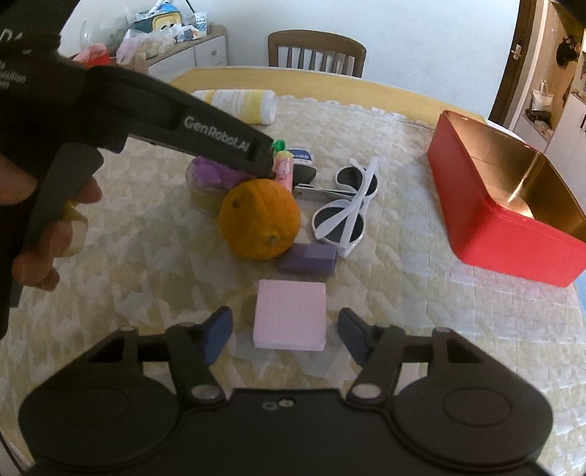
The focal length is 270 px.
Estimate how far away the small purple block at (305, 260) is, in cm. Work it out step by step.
True size: about 2.2 cm
Edge pixels: (305, 276), (306, 243)
Apparent size = sqrt((306 - 305)^2 + (276 - 243)^2) = 33 px
Distance from the camera = focal length * true size / apparent size = 270 * 2.2 / 33 = 18.0 cm
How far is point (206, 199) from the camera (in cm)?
20.9
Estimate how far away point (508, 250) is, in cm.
16.7
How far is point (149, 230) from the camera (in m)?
0.209
